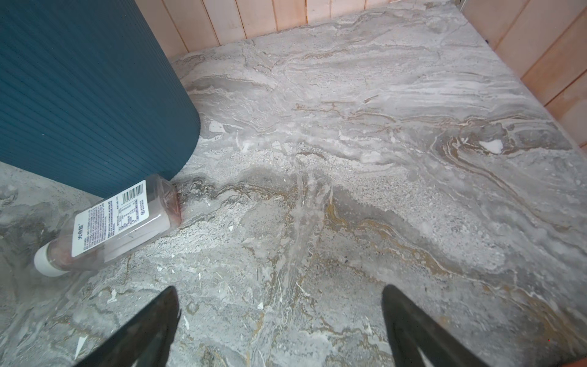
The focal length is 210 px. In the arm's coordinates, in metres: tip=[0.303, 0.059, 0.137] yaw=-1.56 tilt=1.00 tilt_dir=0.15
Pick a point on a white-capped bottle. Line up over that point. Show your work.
White-capped bottle: at (127, 220)
Spot straight below the gripper: (305, 301)
Error right in the picture ≈ -0.190 m
Error up in the picture ≈ 0.076 m
Picture right, in the arm's axes = (cos(yaw), sin(yaw)) = (cos(-1.56), sin(-1.56)) = (0.011, -1.000)
Picture up, in the arm's axes = (-sin(yaw), cos(yaw)) = (1.000, 0.011)
Move = error right × picture right + error up × picture up = -0.190 × (0.011, -1.000) + 0.076 × (1.000, 0.011) = (0.074, 0.191) m
Target = tip + move = (0.303, 0.059) + (0.074, 0.191) = (0.377, 0.250) m
Distance to move = √(0.074² + 0.191²) = 0.205 m
Already lined up (within 0.02 m)? 0.205 ≥ 0.02, so no
